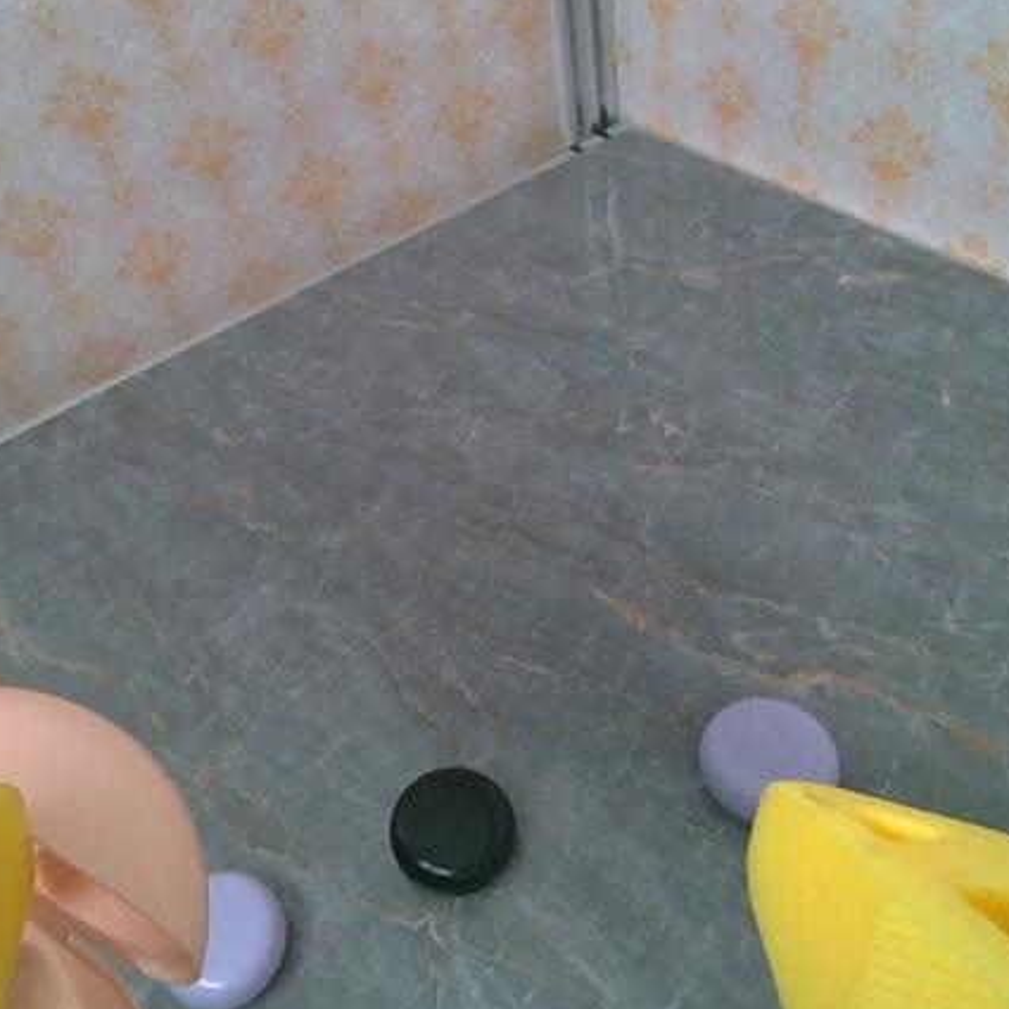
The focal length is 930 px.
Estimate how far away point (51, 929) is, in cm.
10.5
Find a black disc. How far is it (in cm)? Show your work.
Pixel: (454, 829)
Endpoints: (390, 830), (516, 830)
Size in the image = 516 - 390 = 126 px
True size ≈ 4.8 cm
Depth = focal length * true size / size in the image = 930 * 4.8 / 126 = 35.4 cm
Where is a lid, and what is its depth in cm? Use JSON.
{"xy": [72, 806], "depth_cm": 9.9}
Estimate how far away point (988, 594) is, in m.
0.390
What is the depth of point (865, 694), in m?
0.372
